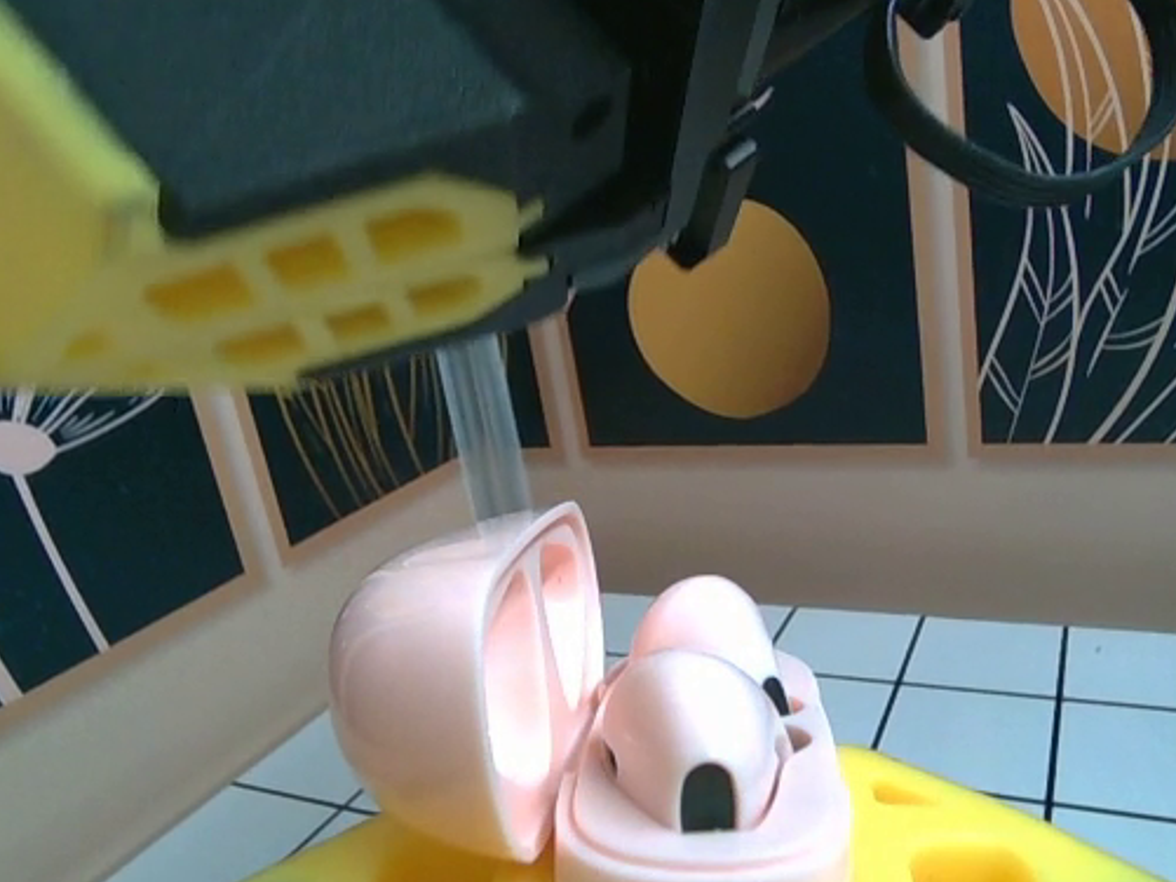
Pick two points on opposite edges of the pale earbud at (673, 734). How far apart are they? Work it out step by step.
True size ≈ 1.3 cm
Opposite edges: (603, 706), (777, 776)
Size in pixels = √((777 − 603)² + (776 − 706)²) = 188 px
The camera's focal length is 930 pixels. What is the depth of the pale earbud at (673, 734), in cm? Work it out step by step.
Distance = focal length × true size ÷ size in pixels = 930 × 1.3 ÷ 188 = 6.4 cm
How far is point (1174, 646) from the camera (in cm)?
60.9
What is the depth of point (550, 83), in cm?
9.5
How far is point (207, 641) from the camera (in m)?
0.630
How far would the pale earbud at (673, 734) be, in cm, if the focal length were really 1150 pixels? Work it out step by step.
Distance = focal length × true size ÷ size in pixels = 1150 × 1.3 ÷ 188 = 8.0 cm
